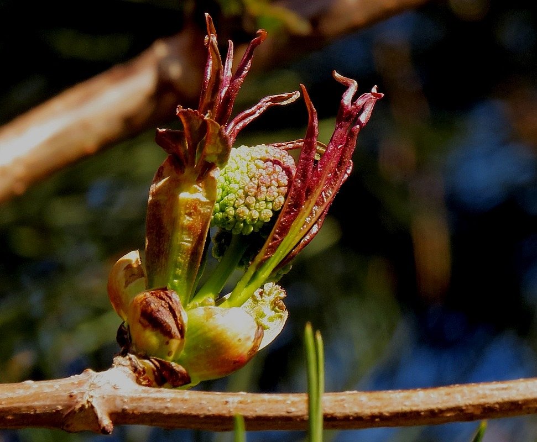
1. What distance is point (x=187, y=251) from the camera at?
15.3 cm
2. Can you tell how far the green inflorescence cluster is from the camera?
15.2 cm
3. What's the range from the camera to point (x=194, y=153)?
15.2 cm
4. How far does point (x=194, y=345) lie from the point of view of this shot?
15.1 cm
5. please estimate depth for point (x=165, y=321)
14.8 cm
